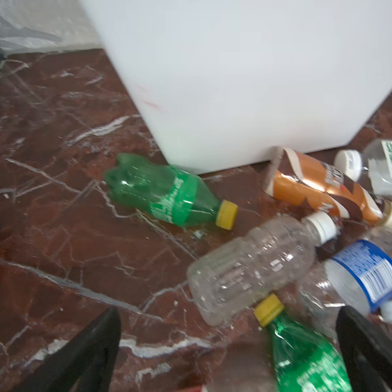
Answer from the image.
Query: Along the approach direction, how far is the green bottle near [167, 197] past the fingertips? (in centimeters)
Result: 15.4
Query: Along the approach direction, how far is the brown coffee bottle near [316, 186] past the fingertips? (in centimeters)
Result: 16.0
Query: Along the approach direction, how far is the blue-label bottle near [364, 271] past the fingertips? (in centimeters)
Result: 9.2
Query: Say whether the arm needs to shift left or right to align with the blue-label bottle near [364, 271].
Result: right
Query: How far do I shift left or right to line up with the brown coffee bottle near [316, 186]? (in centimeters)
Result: right: 10.1
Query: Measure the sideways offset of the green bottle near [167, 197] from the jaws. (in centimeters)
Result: left: 6.4
